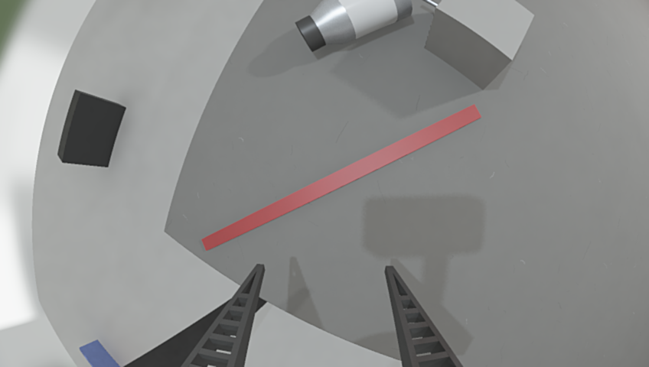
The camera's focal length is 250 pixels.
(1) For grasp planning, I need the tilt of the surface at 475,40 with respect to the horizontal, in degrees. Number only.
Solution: 90
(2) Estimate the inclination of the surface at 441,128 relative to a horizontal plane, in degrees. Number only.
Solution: 0
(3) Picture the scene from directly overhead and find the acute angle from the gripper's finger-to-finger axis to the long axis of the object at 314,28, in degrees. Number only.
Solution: 27
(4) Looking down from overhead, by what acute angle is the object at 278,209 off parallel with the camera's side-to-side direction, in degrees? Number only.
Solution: 25
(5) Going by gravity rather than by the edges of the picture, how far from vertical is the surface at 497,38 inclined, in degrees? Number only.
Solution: 90
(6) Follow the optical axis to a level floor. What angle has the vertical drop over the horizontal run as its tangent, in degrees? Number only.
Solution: 78
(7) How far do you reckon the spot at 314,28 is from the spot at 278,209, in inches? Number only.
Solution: 5.8
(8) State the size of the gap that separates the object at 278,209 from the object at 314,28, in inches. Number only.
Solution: 3.6
